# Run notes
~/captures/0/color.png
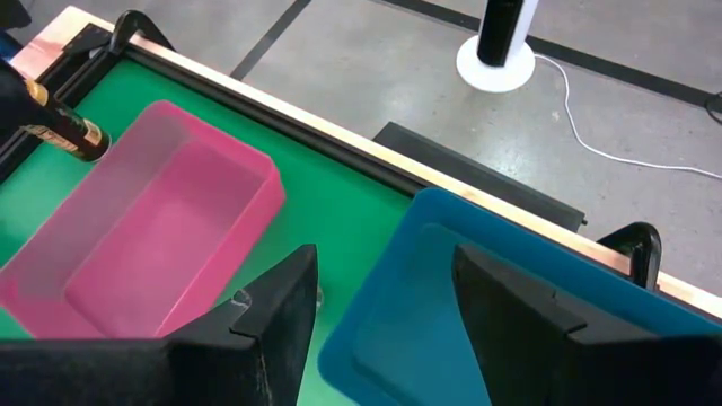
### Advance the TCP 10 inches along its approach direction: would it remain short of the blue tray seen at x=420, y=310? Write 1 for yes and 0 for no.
0

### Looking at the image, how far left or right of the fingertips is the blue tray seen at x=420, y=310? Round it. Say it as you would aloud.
two inches right

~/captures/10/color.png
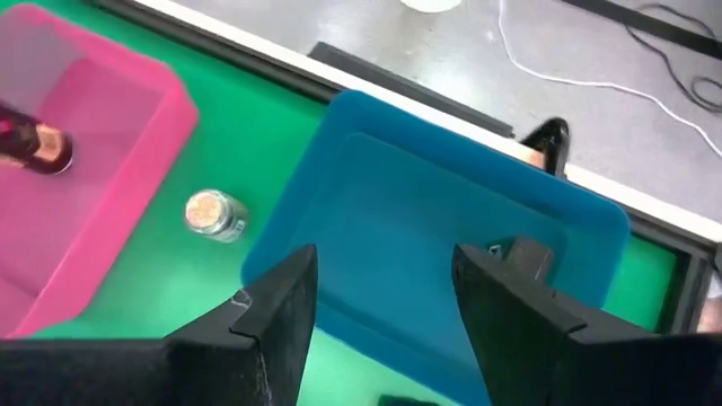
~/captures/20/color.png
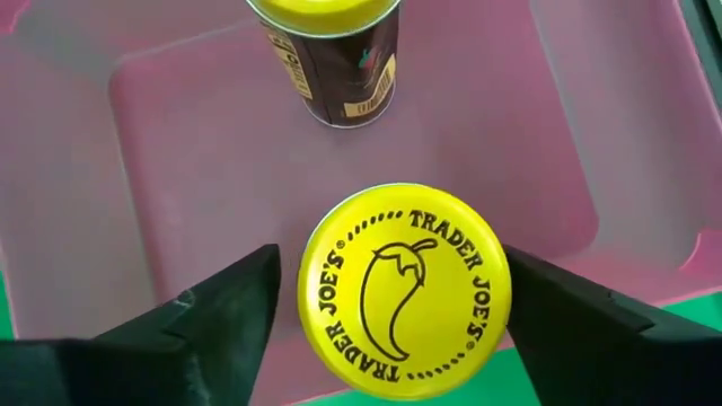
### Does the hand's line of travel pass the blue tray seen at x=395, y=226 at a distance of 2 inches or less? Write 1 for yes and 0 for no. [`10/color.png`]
0

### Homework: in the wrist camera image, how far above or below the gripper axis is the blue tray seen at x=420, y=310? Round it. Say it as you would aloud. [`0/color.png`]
seven inches down

